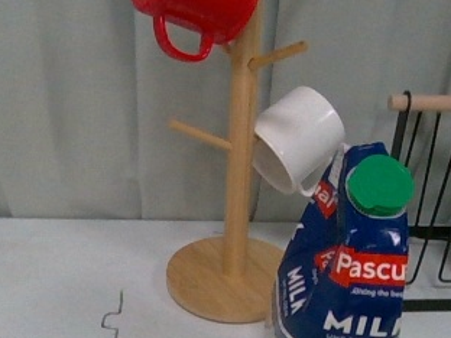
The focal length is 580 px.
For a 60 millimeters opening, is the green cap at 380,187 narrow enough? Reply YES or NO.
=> YES
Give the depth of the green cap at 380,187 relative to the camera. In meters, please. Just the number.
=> 0.279
